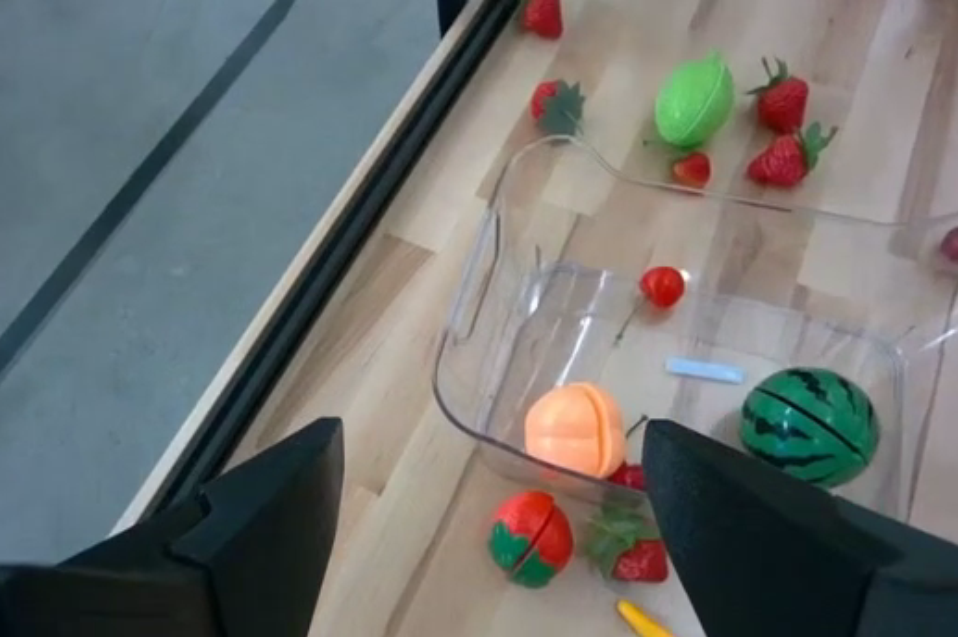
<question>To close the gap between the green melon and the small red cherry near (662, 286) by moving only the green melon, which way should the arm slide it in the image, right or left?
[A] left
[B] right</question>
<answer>A</answer>
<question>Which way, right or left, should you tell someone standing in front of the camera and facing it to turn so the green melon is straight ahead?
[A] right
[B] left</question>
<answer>B</answer>
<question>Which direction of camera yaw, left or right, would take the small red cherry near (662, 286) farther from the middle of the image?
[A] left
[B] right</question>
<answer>A</answer>
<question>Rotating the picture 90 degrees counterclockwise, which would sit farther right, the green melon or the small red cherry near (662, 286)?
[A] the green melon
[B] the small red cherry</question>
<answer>A</answer>
